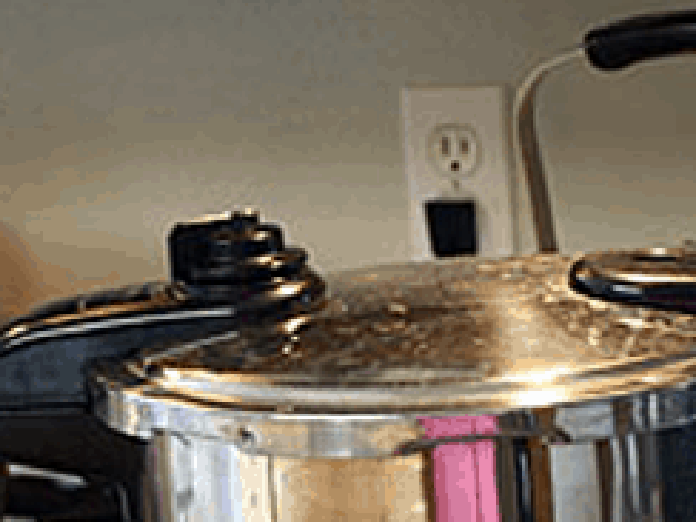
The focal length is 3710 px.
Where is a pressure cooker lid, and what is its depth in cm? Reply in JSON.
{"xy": [446, 363], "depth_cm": 144.8}
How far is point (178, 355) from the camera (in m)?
1.518
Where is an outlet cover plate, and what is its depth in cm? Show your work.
Pixel: (477, 172)
Edges: (446, 89), (483, 255)
Apparent size = √((483 - 446)² + (255 - 89)²) = 170 px
True size ≈ 9.3 cm
Distance = focal length · true size / apparent size = 3710 · 9.3 / 170 = 203.0 cm
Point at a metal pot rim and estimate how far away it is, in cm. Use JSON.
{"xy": [415, 423], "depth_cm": 141.9}
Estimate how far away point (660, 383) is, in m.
1.425
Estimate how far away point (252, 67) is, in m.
2.104
